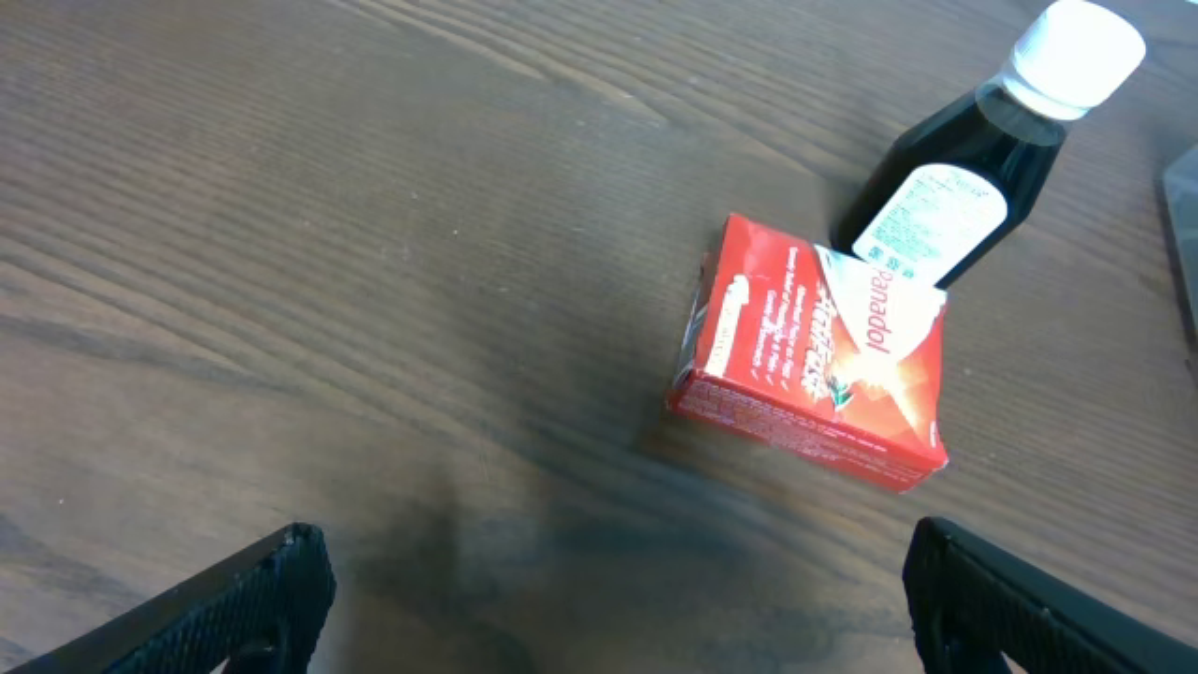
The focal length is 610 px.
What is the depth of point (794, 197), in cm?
27.9
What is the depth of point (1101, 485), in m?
0.230
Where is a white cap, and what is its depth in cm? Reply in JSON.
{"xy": [1079, 49], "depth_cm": 17.3}
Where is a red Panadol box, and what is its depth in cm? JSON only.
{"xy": [809, 367], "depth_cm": 19.4}
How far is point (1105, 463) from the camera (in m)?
0.235
